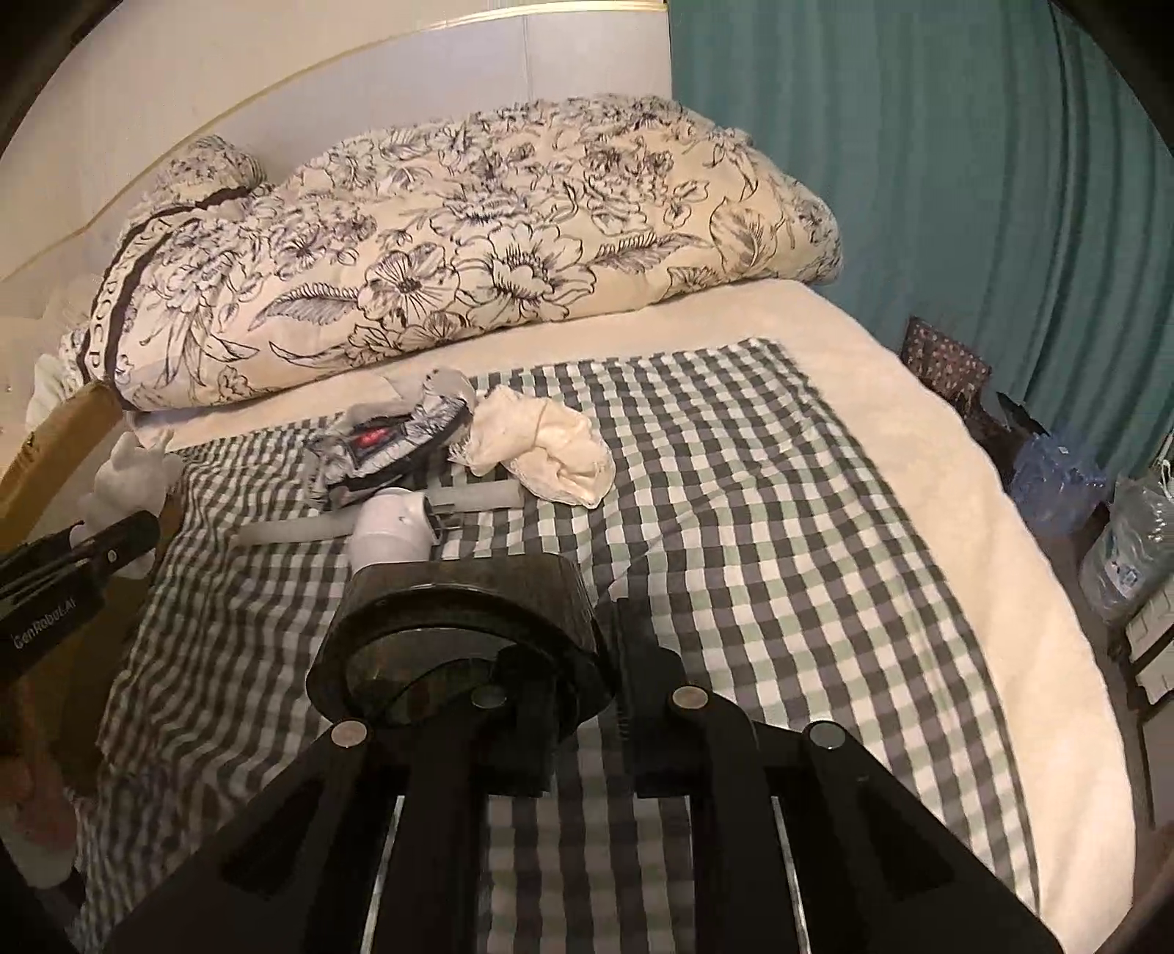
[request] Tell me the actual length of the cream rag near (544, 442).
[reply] Somewhere around 8.4 centimetres.
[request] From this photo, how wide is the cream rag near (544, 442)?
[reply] About 5.0 centimetres, judging by the image.
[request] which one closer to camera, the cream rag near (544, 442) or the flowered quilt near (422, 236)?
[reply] Should be the cream rag.
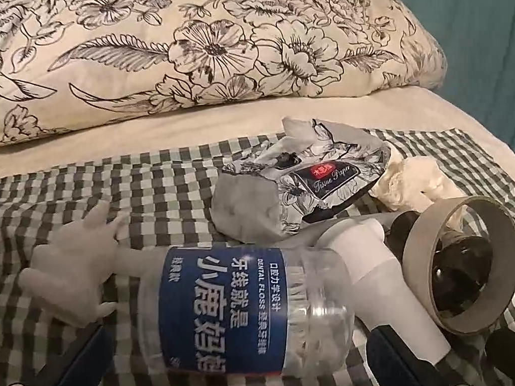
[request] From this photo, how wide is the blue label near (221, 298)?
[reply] About 5.0 centimetres, judging by the image.
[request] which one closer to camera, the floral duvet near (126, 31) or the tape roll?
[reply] Should be the tape roll.
